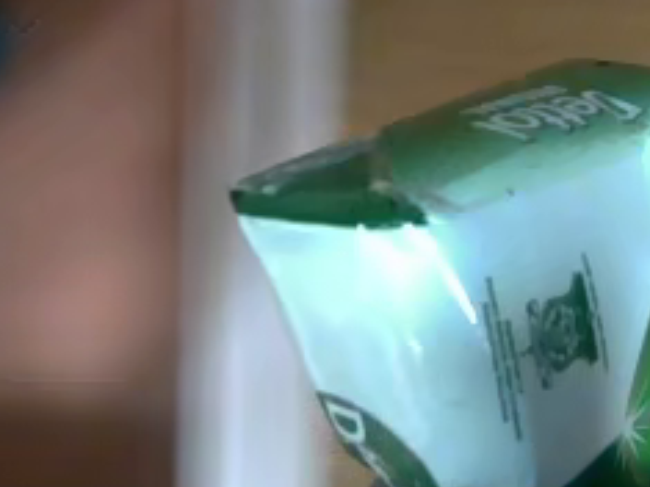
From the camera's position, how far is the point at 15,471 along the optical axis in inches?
12.66

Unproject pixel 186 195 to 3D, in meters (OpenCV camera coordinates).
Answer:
(-0.044, -0.017, 0.309)

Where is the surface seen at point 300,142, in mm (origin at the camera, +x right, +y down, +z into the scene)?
(-6, -29, 256)

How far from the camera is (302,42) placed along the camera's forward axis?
0.25 metres

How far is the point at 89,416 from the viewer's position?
1.035ft

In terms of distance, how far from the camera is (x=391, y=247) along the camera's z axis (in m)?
0.06

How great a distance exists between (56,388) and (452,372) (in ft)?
0.89

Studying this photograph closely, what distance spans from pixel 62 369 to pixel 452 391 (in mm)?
269

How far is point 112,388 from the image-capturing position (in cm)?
31.4

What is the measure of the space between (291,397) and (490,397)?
0.618 feet

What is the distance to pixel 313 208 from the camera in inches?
2.71

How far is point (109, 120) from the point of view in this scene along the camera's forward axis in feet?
1.04

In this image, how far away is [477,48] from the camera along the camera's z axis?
0.28 meters

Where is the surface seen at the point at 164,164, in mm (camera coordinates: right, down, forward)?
(-52, -27, 311)

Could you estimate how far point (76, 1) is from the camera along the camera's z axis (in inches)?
12.56
